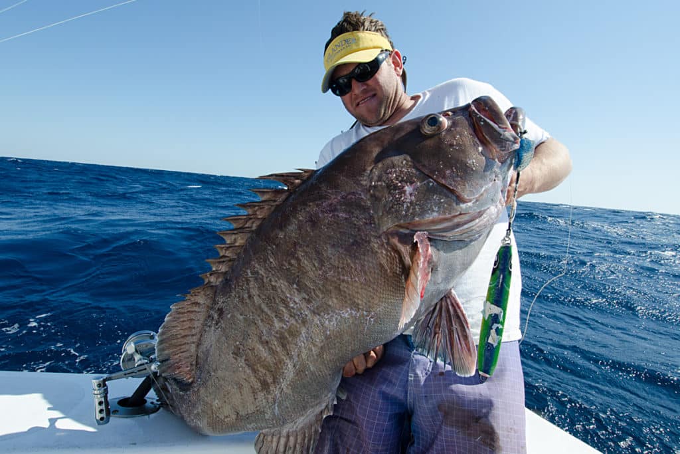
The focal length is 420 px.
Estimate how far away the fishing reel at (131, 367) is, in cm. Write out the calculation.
Edges: (136, 332), (135, 417)
Real size ≈ 15.7 cm
Size in the image = √((136 − 135)² + (417 − 332)²) = 85 px
Distance = focal length × real size / size in the image = 420 × 15.7 / 85 = 77.6 cm
